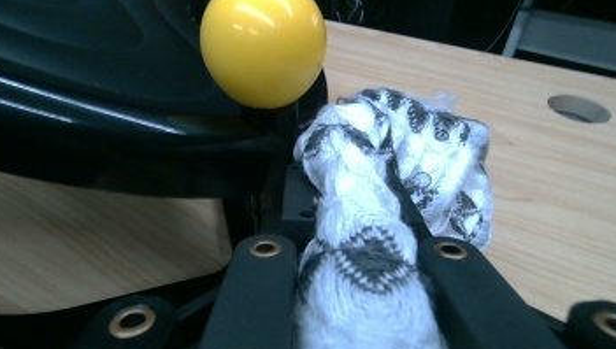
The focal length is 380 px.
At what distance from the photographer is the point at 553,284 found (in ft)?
0.653

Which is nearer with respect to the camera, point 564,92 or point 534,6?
point 564,92

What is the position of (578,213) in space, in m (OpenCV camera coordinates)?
(0.170, 0.024, 0.239)

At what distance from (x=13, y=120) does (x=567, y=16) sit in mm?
1673

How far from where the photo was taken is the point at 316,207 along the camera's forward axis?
0.087 metres

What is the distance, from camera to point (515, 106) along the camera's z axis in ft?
1.121

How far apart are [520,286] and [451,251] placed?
0.153 metres

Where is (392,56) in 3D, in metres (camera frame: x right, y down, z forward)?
(0.093, -0.129, 0.421)

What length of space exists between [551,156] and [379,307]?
0.283 m

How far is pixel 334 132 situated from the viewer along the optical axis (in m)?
0.094

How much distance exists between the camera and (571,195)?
252 millimetres

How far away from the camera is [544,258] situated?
8.35 inches

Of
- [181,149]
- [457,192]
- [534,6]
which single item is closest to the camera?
[181,149]

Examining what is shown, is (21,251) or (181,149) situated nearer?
(181,149)

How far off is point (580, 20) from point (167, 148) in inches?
64.41

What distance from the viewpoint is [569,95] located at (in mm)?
359

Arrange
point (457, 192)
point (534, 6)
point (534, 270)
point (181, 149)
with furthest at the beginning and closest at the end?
1. point (534, 6)
2. point (534, 270)
3. point (457, 192)
4. point (181, 149)

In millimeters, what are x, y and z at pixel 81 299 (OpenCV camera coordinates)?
(-113, 62, 188)

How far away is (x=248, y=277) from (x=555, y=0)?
172.8cm

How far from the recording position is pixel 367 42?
45.0cm

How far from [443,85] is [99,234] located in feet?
1.047

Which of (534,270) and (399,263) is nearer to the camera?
(399,263)

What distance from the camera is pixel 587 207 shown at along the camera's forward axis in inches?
9.58
